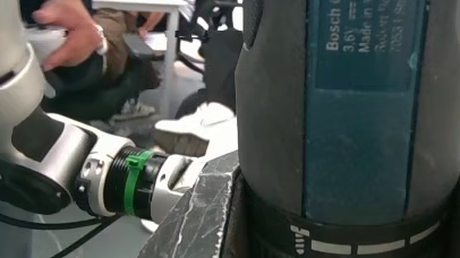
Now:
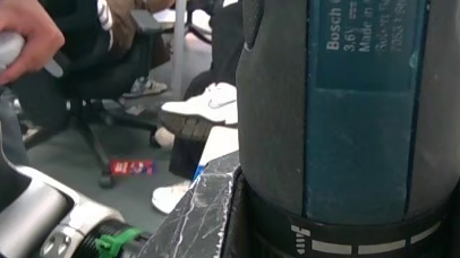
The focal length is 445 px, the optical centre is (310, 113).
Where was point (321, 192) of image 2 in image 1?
on the gripper
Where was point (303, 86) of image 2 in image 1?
on the gripper
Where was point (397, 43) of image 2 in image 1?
on the gripper
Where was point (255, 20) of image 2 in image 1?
on the gripper
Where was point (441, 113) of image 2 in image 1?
on the gripper
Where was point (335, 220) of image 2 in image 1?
on the gripper
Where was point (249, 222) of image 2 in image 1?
on the gripper
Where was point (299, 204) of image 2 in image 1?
on the gripper
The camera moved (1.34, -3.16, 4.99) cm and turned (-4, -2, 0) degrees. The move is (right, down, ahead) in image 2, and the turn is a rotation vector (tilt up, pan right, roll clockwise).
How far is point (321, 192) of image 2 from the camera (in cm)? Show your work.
Match in image 1: it moves with the camera, so can't triangulate
Depth by eye: about 6.7 cm
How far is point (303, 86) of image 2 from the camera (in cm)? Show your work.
Match in image 1: it moves with the camera, so can't triangulate
Depth by eye: about 6.3 cm
